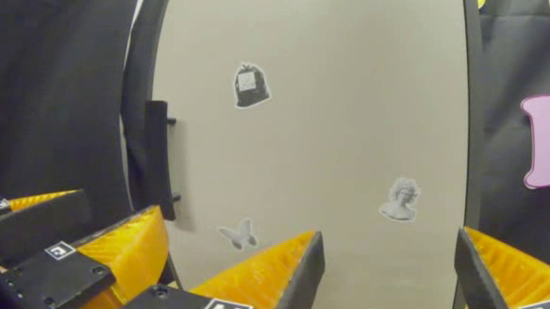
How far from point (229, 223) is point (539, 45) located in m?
1.01

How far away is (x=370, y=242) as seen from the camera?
31.4 centimetres

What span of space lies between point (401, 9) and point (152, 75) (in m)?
0.32

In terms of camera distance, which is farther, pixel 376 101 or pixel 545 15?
pixel 545 15

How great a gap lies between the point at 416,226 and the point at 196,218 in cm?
26.4

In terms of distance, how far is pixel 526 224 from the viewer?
648 millimetres

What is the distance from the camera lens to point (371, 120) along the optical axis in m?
0.30

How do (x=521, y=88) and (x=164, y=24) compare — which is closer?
(x=164, y=24)

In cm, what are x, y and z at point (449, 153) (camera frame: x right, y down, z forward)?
(17.1, -0.1, 27.2)

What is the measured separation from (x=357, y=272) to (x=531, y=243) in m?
0.72

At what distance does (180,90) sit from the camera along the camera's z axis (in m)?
0.37

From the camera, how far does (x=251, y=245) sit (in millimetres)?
362

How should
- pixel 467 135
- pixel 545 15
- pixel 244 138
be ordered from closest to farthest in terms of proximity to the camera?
pixel 467 135
pixel 244 138
pixel 545 15

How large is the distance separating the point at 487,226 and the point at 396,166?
2.099ft

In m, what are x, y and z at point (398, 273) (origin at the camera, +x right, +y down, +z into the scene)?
(0.129, 0.156, 0.308)

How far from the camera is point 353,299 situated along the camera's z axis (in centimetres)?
33.2

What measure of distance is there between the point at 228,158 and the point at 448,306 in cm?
33.1

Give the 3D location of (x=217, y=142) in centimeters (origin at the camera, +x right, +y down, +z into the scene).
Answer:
(-6.8, -1.5, 36.0)

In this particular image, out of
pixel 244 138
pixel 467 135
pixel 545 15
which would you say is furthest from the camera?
pixel 545 15

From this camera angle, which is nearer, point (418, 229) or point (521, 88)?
point (418, 229)

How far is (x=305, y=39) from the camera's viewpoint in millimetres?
312

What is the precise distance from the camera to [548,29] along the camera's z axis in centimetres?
62.3

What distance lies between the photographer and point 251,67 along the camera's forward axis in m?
0.34
